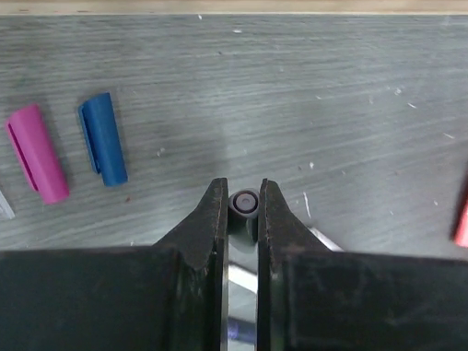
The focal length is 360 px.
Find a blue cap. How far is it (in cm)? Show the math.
Position in the image: (103, 138)
Edges: (92, 96), (110, 186)
Apparent size = sqrt((110 - 92)^2 + (186 - 96)^2) = 92 px
Actual size: about 4.1 cm
Depth = focal length * actual size / apparent size = 360 * 4.1 / 92 = 16.0 cm
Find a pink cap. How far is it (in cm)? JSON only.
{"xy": [37, 154], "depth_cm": 14.9}
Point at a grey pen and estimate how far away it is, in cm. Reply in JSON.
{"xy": [245, 203], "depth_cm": 12.6}
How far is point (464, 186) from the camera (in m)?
0.294
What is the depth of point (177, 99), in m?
0.184
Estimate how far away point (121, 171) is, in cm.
16.6
